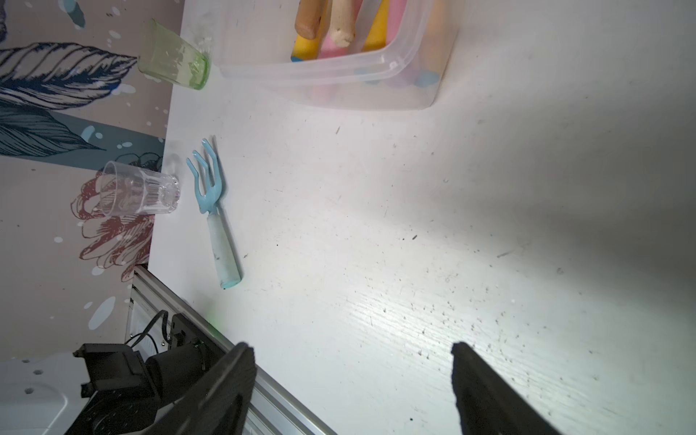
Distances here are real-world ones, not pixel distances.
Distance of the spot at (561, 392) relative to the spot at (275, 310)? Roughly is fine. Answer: 268 millimetres.
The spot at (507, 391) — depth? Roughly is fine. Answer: 69 millimetres.
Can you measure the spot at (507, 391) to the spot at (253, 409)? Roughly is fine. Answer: 343 millimetres.
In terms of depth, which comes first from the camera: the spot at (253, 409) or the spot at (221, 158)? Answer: The spot at (253, 409).
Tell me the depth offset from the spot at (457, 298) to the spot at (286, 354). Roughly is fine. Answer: 92 millimetres.
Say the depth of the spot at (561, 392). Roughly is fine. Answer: 159 millimetres.
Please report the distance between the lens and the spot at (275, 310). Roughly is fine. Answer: 300 millimetres.
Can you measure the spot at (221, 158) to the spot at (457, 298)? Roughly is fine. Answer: 368 millimetres.
